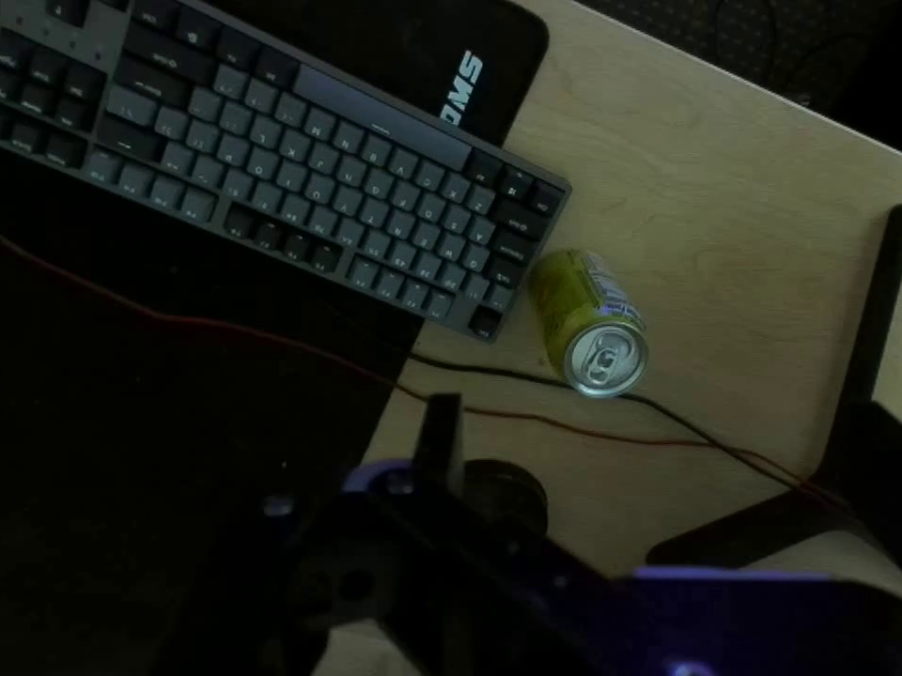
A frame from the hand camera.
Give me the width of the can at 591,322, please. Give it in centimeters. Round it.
6 cm
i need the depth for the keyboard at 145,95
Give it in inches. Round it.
17 in
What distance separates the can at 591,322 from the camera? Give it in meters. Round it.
0.43 m
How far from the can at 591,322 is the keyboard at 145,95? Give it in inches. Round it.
12 in
